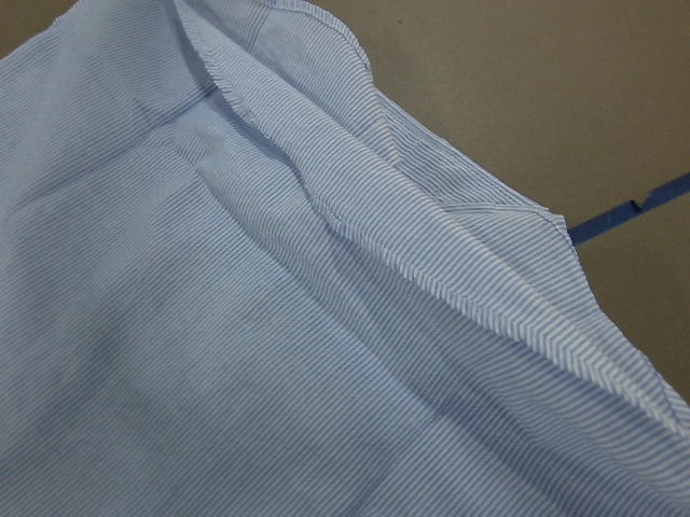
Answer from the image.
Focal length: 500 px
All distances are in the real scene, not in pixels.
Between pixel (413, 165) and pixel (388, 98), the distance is 2.1 inches.
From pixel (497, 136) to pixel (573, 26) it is 3.8 inches.
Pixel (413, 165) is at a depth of 11.6 inches.
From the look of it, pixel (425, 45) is 13.0 inches from the camera.
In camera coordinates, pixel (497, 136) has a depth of 11.9 inches.
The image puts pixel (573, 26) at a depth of 12.6 inches.
